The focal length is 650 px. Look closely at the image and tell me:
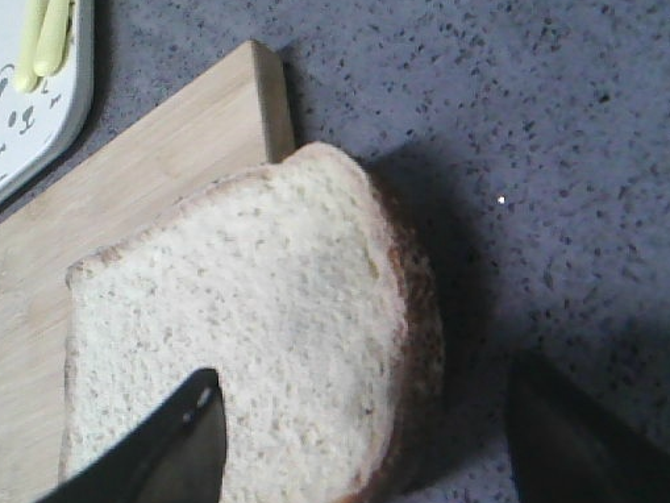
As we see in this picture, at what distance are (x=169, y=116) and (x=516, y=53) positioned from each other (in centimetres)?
14.0

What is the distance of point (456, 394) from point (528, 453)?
0.07m

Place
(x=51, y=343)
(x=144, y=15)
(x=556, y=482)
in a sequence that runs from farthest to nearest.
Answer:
(x=144, y=15) → (x=51, y=343) → (x=556, y=482)

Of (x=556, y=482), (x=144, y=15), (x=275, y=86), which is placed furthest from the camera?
(x=144, y=15)

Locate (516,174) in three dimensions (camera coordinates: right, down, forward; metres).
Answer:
(0.050, -0.021, 0.176)

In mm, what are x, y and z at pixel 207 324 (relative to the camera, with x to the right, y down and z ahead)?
(-37, 21, 189)

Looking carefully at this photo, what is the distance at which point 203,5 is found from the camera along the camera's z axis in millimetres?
298

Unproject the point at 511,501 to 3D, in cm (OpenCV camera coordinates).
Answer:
(4.2, 5.9, 15.5)

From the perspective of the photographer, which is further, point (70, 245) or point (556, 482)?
point (70, 245)

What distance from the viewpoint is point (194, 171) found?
241mm

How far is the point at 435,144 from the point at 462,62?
0.03m

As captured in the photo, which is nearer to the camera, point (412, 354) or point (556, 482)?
point (556, 482)

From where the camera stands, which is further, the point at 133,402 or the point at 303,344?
the point at 133,402

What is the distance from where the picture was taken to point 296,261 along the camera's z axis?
0.570 feet

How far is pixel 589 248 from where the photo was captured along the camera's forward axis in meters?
0.16

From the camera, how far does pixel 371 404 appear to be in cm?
14.9

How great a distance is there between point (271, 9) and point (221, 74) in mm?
42

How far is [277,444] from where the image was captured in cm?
16.2

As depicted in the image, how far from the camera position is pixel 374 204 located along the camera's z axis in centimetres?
16.2

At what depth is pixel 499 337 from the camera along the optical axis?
16.7 centimetres

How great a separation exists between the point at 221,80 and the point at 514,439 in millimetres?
179

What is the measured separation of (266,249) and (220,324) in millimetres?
25

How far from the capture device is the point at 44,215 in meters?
0.30
